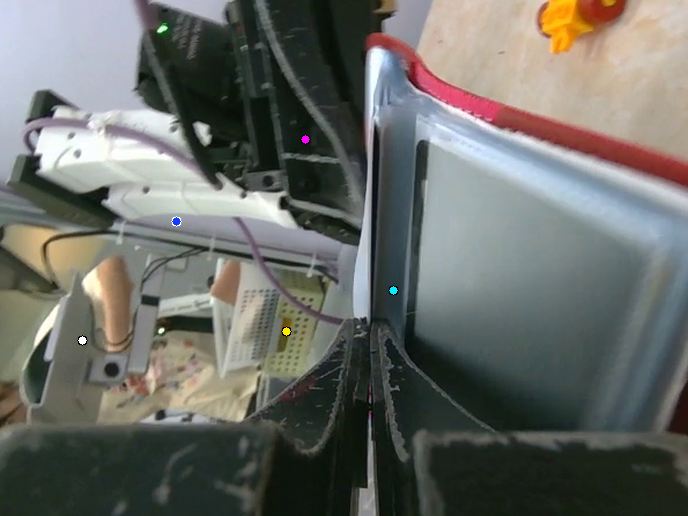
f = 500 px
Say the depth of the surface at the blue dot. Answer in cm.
82.7cm
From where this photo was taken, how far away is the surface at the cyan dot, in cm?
14.7cm
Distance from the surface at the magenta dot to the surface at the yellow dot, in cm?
76.8cm
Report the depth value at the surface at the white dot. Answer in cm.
72.8cm
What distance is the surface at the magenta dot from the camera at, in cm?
24.1cm
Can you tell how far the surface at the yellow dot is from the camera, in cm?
97.7cm
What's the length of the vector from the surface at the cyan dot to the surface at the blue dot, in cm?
74.0cm
